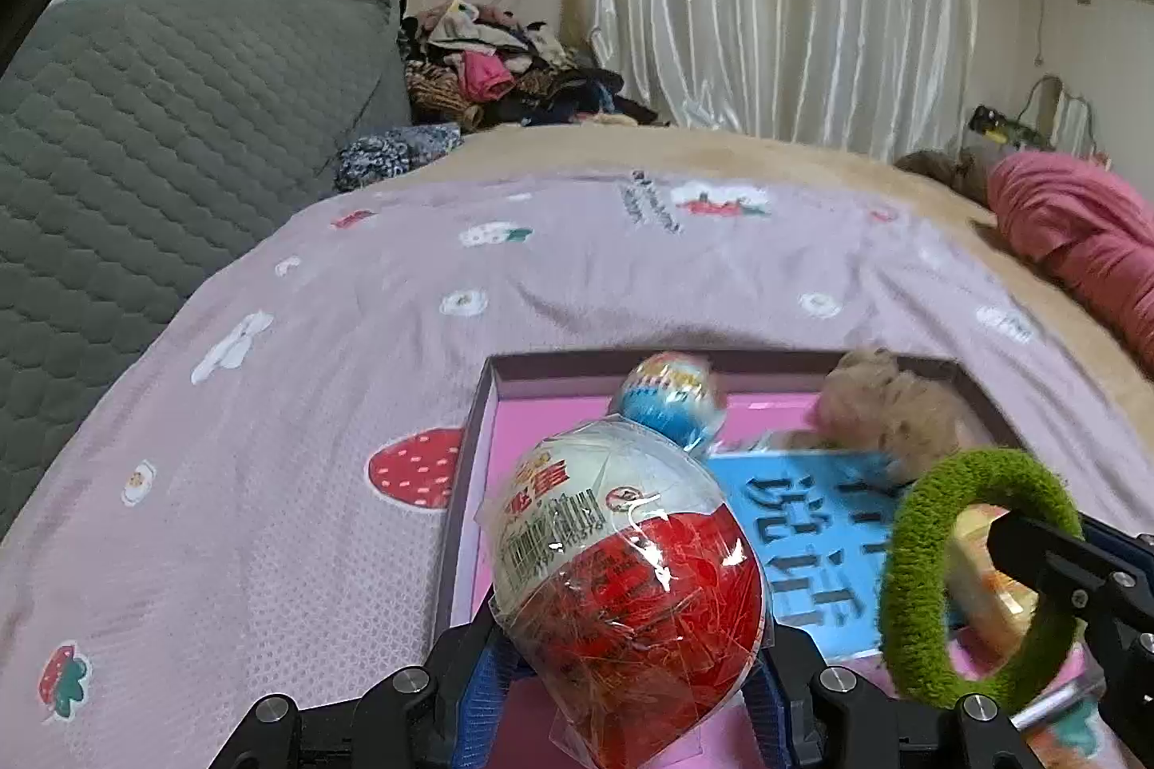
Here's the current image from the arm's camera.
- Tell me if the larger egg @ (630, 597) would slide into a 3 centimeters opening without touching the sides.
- nope
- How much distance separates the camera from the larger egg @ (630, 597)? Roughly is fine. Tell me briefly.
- Somewhere near 8 centimeters.
